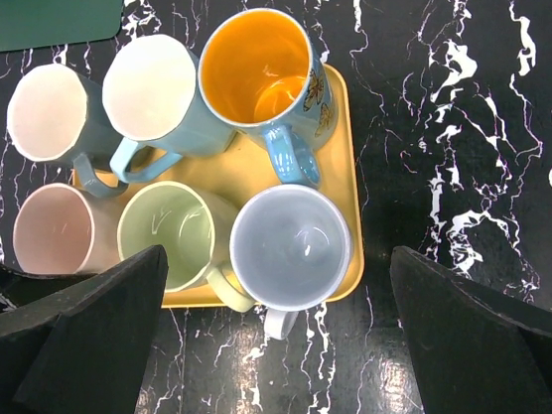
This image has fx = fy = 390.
camera-to-surface at x=551, y=248 distance ... 31 centimeters
camera-to-surface at x=125, y=38 distance ... 45 centimeters
camera-to-surface at x=221, y=350 distance ... 38 centimeters
camera-to-surface at x=46, y=131 distance ... 32 centimeters
camera-to-surface at x=476, y=191 distance ... 32 centimeters
camera-to-surface at x=79, y=114 distance ... 31 centimeters
the surface at x=468, y=122 z distance from camera ... 33 centimeters
